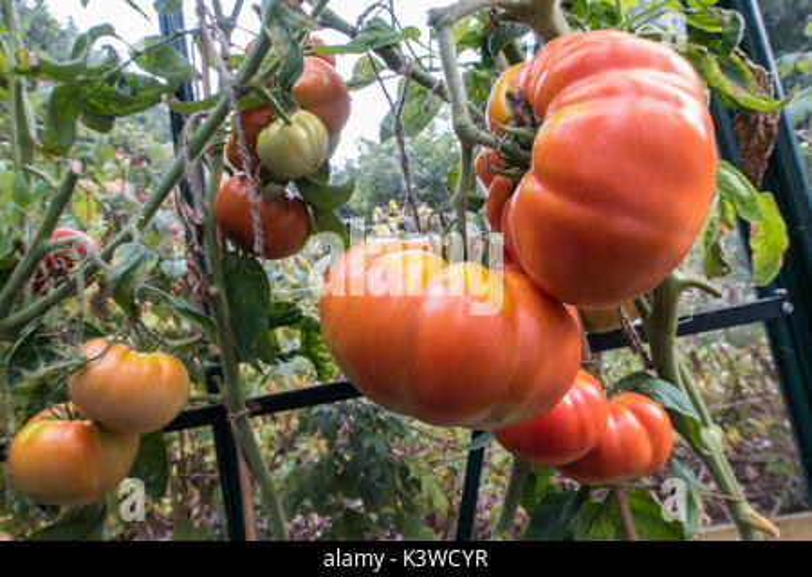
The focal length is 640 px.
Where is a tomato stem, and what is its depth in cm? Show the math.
Pixel: (511, 496)
Edges: (500, 538), (524, 460)
Size in the image = √((524 − 500)² + (538 − 460)²) = 82 px
Real size ≈ 5.8 cm
Depth = focal length × real size ÷ size in the image = 640 × 5.8 ÷ 82 = 45.3 cm
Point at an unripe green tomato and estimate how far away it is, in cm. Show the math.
Pixel: (293, 145)
Edges: (260, 161), (325, 128)
Size in the image = √((325 − 260)² + (161 − 128)²) = 73 px
Real size ≈ 4.6 cm
Depth = focal length × real size ÷ size in the image = 640 × 4.6 ÷ 73 = 40.3 cm
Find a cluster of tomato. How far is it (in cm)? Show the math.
Pixel: (551, 269)
Edges: (446, 424), (670, 49)
Size in the image = √((670 − 446)² + (424 − 49)²) = 437 px
Real size ≈ 17.0 cm
Depth = focal length × real size ÷ size in the image = 640 × 17.0 ÷ 437 = 24.9 cm
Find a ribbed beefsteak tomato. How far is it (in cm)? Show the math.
Pixel: (612, 168)
Edges: (594, 305), (630, 35)
Size in the image = √((630 − 594)² + (305 − 35)²) = 272 px
Real size ≈ 9.9 cm
Depth = focal length × real size ÷ size in the image = 640 × 9.9 ÷ 272 = 23.3 cm
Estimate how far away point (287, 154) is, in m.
0.402
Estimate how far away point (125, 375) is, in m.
0.411
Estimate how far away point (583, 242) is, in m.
0.233
